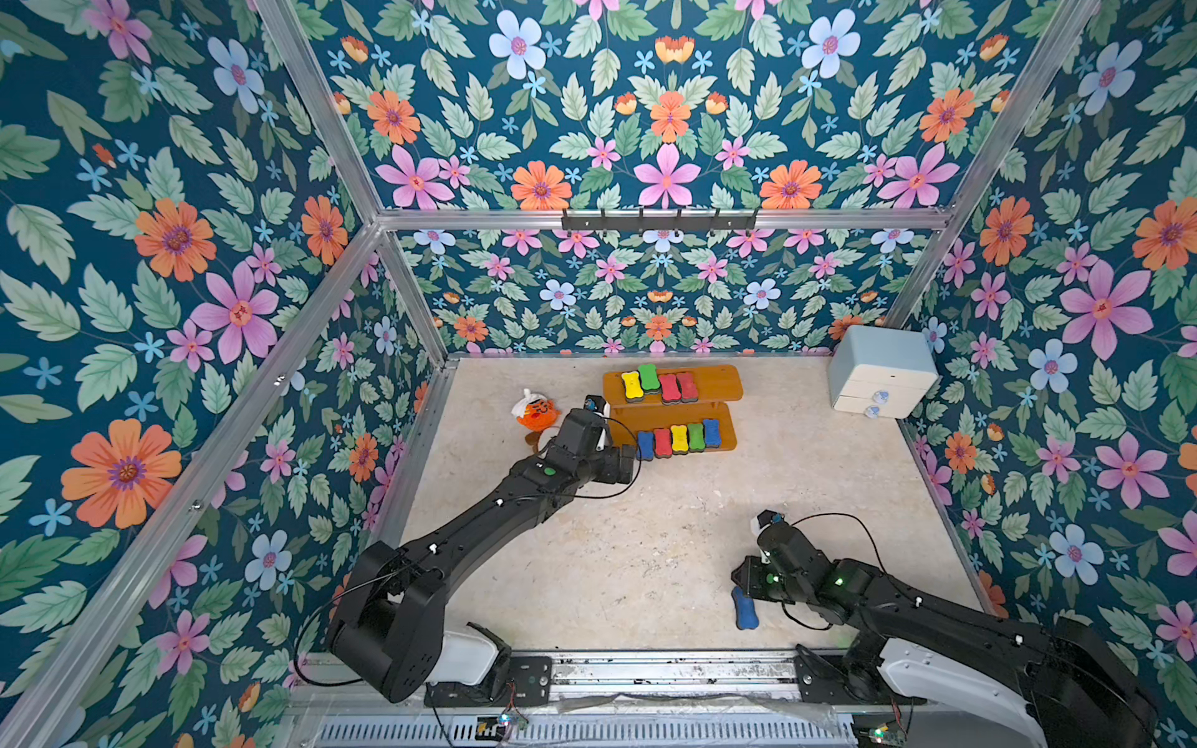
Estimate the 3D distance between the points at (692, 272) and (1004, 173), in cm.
61.0
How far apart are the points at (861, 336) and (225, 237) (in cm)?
117.7
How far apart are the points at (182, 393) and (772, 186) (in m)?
1.01
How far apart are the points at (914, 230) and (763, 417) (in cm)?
51.6
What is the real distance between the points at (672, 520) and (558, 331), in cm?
58.1
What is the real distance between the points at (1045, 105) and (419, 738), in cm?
144.2
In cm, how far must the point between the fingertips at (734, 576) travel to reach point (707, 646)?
12.9
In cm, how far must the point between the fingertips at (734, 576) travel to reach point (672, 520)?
16.1
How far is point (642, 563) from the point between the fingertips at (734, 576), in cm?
17.4
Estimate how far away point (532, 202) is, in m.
0.94
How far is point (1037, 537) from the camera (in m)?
0.79
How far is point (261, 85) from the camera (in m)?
0.69
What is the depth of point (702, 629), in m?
0.81
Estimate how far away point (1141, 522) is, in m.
0.62
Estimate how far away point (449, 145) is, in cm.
85.2
